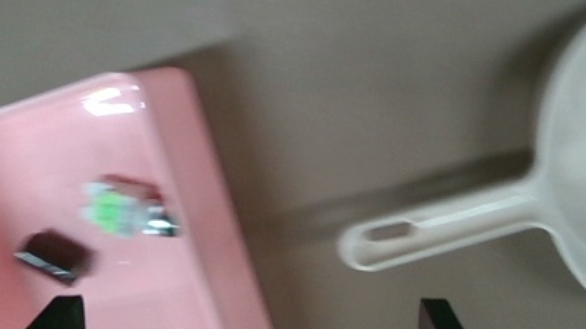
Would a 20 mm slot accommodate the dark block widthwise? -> no
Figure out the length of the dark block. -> approximately 59 mm
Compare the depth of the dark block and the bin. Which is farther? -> the dark block
